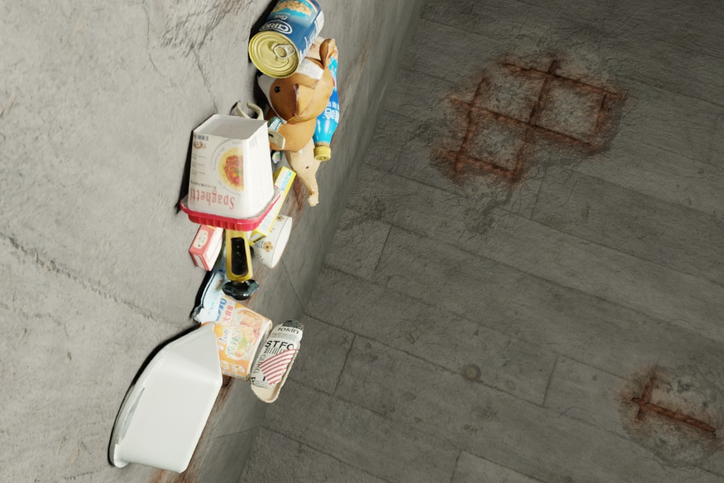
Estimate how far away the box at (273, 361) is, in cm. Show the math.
Opposite edges: (294, 320), (259, 399)
Real size across the line of sight ≈ 16.3 cm
Size in pixels = √((294 − 259)² + (399 − 320)²) = 86 px
Focal length ≈ 720 px
Depth = focal length × real size / size in pixels = 720 × 16.3 / 86 = 136.5 cm
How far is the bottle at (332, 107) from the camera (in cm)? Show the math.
Opposite edges: (337, 52), (315, 157)
Real size across the line of sight ≈ 19.3 cm
Size in pixels = √((337 − 315)² + (157 − 52)²) = 107 px
Depth = focal length × real size / size in pixels = 720 × 19.3 / 107 = 129.9 cm
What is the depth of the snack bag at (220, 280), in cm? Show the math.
Opposite edges: (245, 237), (214, 321)
Real size across the line of sight ≈ 15.5 cm
Size in pixels = √((245 − 214)² + (321 − 237)²) = 90 px
Depth = focal length × real size / size in pixels = 720 × 15.5 / 90 = 124.0 cm
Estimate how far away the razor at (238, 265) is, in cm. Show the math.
Opposite edges: (242, 231), (240, 300)
Real size across the line of sight ≈ 11.1 cm
Size in pixels = √((242 − 240)² + (300 − 231)²) = 69 px
Depth = focal length × real size / size in pixels = 720 × 11.1 / 69 = 115.8 cm
